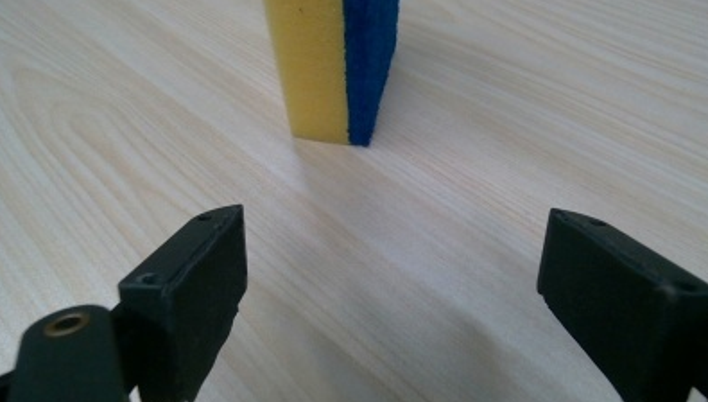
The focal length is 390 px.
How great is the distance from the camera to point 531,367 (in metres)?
0.12

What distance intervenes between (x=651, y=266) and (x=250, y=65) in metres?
0.18

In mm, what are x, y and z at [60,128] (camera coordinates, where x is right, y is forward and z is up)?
(-130, 171, 32)

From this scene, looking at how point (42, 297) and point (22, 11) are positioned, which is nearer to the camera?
point (42, 297)

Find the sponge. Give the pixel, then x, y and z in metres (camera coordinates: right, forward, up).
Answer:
(332,58), at (-0.007, 0.126, 0.046)

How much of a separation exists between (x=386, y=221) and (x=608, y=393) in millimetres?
84

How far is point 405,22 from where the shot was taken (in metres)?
0.20

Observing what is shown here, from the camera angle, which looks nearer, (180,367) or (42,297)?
(180,367)

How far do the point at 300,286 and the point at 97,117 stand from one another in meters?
0.12

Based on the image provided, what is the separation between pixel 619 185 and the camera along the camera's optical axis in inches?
5.81

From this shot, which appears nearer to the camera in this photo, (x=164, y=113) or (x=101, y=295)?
(x=101, y=295)

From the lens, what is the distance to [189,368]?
0.07 meters

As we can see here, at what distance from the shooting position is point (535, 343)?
0.12 metres

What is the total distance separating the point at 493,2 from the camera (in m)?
0.21

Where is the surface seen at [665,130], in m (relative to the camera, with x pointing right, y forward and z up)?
(0.130, 0.161, 0.030)

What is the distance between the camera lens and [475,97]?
0.17 meters

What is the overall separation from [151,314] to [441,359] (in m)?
0.09

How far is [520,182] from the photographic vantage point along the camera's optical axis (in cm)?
15.0
